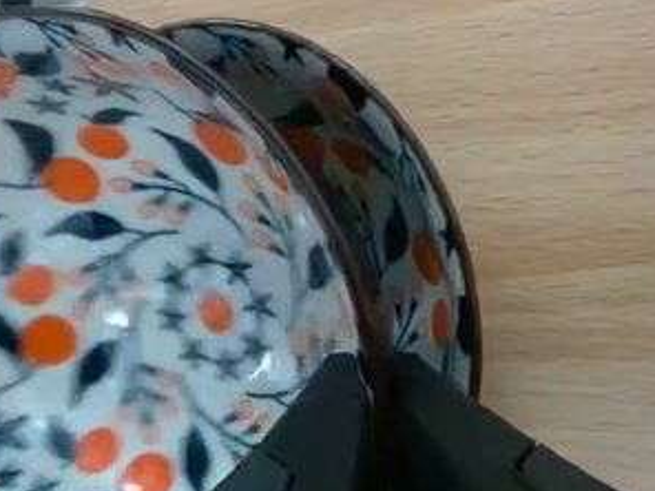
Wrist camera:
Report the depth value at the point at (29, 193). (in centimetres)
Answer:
The point at (29, 193) lies at roughly 15.5 cm from the camera.
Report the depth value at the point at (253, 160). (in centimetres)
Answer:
The point at (253, 160) lies at roughly 14.0 cm from the camera.
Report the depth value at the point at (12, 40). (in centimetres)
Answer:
The point at (12, 40) lies at roughly 13.5 cm from the camera.
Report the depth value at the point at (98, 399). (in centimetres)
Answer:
The point at (98, 399) lies at roughly 15.9 cm from the camera.
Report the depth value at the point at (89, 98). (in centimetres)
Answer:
The point at (89, 98) lies at roughly 14.3 cm from the camera.
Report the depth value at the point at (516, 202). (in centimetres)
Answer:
The point at (516, 202) lies at roughly 16.6 cm from the camera.
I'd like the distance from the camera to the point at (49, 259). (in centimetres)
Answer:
From where the picture was taken, the point at (49, 259) is about 16.0 cm away.
